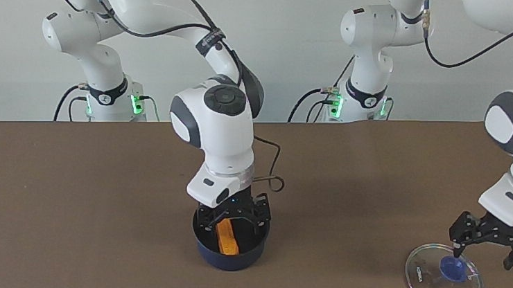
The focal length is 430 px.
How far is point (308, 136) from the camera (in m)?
1.221
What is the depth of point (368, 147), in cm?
118.4
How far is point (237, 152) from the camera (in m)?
0.705
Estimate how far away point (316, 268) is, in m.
0.968
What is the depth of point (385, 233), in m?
1.024
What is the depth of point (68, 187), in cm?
110.1
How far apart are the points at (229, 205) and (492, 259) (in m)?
0.652
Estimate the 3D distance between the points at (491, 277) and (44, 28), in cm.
123.2
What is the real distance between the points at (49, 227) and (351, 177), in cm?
77.7
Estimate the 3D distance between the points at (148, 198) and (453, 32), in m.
1.469
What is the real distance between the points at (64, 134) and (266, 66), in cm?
98.3
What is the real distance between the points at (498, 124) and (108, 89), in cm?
100.8
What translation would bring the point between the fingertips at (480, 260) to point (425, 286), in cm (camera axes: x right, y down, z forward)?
-4.6, 7.7, 12.8
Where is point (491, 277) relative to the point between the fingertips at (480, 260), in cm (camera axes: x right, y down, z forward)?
11.3, 5.9, 14.6
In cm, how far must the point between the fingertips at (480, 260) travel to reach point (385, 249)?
21.6
